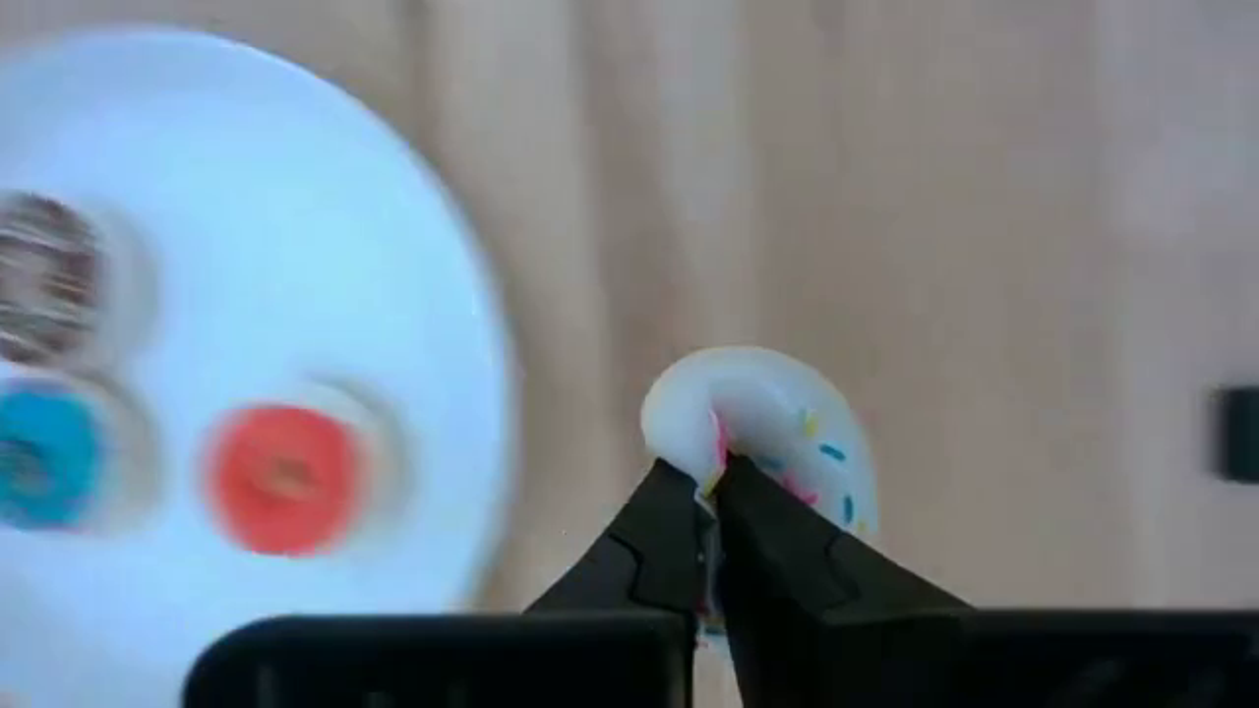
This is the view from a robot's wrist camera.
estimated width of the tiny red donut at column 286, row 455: 43 millimeters
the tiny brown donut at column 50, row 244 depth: 175 millimeters
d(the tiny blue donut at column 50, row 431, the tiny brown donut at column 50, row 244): 53 millimeters
